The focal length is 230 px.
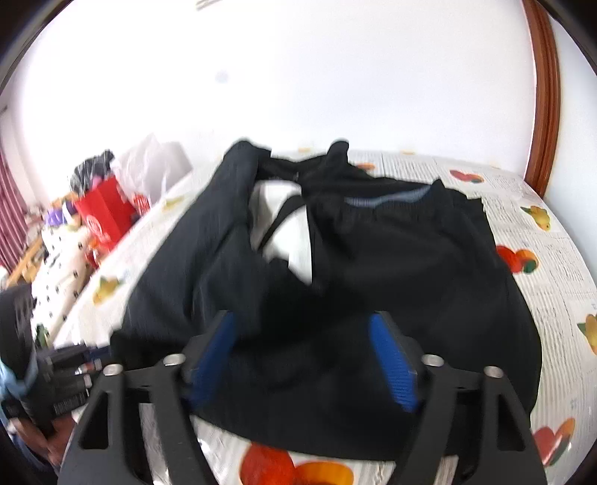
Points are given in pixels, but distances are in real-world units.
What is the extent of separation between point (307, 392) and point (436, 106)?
577 mm

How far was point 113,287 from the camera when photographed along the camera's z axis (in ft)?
0.95

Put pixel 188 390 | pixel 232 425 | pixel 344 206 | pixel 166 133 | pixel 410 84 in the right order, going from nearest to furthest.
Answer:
pixel 188 390
pixel 232 425
pixel 344 206
pixel 410 84
pixel 166 133

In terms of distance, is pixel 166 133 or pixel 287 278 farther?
pixel 166 133

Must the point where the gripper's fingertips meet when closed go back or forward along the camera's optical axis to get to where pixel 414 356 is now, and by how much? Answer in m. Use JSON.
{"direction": "back", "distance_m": 0.056}

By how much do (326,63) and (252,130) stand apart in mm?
255

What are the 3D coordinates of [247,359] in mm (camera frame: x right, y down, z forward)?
(-44, 84, 167)

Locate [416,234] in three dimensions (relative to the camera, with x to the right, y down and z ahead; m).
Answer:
(0.131, -0.024, 0.242)

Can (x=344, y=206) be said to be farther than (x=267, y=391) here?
Yes

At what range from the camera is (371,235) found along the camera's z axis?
9.85 inches

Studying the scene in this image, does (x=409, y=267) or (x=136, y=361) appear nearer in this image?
(x=136, y=361)

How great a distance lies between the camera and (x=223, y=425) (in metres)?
0.14

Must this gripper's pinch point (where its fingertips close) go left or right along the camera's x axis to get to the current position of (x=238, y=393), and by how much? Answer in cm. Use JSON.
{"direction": "left", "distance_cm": 5.1}

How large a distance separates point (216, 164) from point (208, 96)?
200mm

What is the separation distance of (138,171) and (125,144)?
0.857 feet

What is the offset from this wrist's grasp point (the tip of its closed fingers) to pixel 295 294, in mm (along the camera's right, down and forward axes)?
(-6, -9, 27)

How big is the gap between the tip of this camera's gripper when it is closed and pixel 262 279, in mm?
44

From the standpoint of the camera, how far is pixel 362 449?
11.0 cm

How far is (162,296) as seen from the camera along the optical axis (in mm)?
163

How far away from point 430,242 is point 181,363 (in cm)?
24.7

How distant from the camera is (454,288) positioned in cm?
18.3

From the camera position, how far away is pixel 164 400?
0.05m

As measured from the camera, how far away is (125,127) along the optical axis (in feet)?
1.82

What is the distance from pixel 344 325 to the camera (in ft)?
0.61

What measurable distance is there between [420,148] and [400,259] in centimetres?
40.2

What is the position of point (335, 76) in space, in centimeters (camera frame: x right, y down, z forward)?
(7.2, -39.3, 39.4)

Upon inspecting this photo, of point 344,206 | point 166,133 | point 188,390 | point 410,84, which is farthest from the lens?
point 166,133
